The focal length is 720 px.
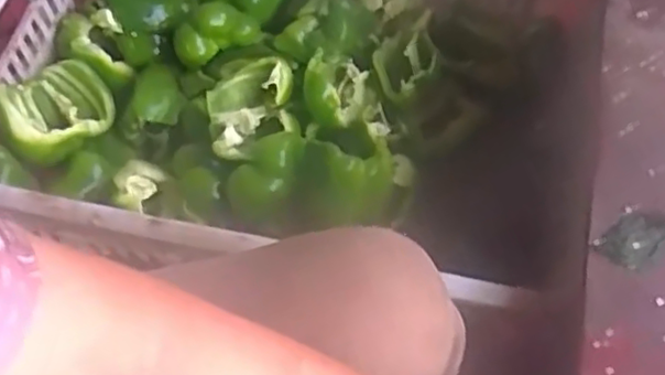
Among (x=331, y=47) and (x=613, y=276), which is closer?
(x=613, y=276)

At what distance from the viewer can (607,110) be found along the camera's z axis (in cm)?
45.9

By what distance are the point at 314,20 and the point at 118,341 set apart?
0.502 metres

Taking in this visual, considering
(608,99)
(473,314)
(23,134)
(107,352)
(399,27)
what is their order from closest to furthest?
(107,352) → (608,99) → (473,314) → (23,134) → (399,27)

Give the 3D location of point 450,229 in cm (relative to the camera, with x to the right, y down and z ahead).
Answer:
(10.4, 3.7, 63.2)

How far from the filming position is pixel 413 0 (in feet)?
2.305

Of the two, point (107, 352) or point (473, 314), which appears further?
point (473, 314)

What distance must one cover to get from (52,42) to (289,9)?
0.229m

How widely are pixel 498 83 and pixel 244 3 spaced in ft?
0.831

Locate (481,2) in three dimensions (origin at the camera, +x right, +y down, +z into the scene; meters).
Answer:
(0.140, -0.173, 0.673)

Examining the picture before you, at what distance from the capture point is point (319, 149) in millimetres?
564

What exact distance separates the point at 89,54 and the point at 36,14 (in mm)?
59

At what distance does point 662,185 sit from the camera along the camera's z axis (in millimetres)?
436

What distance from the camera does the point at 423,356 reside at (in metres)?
0.331

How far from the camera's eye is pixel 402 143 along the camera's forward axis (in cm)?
63.7

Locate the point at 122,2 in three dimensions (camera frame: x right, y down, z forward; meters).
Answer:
(-0.201, -0.177, 0.690)

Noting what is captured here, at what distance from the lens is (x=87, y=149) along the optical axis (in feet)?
2.153

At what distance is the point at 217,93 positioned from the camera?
61.9 centimetres

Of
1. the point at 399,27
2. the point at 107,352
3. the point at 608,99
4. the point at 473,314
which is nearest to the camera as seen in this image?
the point at 107,352

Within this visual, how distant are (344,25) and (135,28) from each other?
7.96 inches

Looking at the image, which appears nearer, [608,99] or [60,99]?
[608,99]

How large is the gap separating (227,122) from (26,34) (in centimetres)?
21.7

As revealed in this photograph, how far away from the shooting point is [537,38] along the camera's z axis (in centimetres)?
65.1
